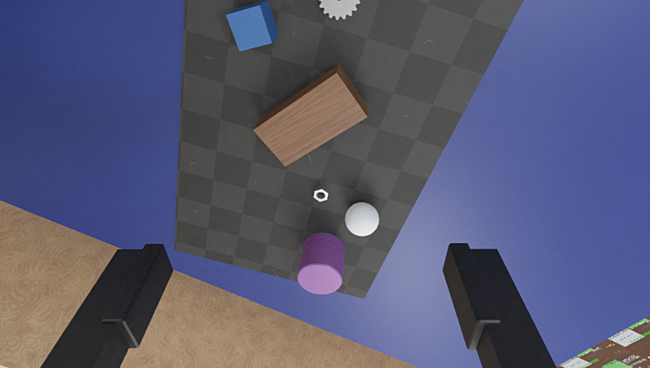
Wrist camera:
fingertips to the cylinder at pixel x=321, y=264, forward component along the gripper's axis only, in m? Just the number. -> 0.208
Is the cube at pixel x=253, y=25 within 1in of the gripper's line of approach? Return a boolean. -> false
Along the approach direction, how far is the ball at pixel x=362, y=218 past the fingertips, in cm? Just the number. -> 22.7
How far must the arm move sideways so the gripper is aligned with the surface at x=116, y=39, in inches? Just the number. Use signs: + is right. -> -8.1
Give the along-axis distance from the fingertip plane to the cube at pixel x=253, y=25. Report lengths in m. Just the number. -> 0.243
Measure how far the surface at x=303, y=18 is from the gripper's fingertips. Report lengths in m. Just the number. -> 0.272
